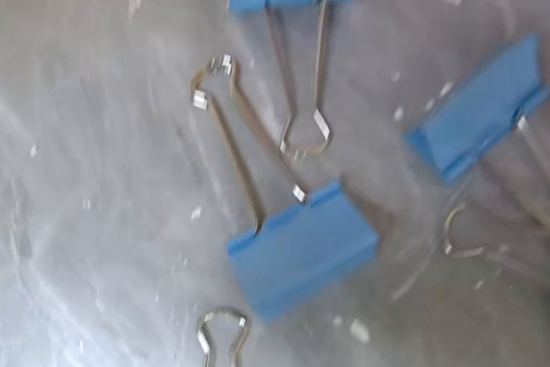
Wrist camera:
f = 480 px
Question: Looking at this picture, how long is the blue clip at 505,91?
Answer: Around 5.6 centimeters

